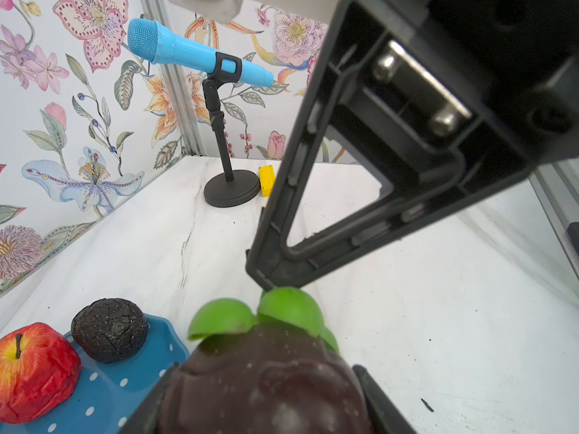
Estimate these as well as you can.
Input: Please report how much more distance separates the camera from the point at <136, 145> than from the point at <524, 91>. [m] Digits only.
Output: 0.557
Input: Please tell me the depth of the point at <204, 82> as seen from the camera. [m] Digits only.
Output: 0.440
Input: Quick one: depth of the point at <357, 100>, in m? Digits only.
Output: 0.083
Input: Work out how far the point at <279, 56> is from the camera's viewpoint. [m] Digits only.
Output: 0.598
